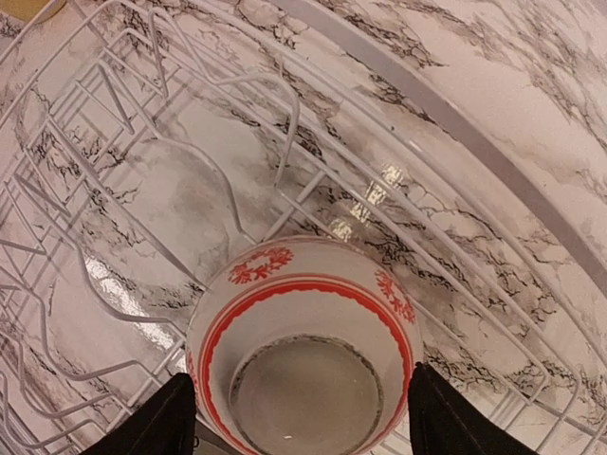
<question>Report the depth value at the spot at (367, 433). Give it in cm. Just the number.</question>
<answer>9.0</answer>
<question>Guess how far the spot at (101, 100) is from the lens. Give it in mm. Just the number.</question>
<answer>193</answer>
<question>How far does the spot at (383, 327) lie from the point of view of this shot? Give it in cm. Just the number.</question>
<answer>10.9</answer>
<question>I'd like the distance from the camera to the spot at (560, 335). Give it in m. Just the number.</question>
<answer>0.174</answer>
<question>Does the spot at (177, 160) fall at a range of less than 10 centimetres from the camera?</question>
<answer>nope</answer>
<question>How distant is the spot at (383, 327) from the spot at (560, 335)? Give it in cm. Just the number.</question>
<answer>17.8</answer>
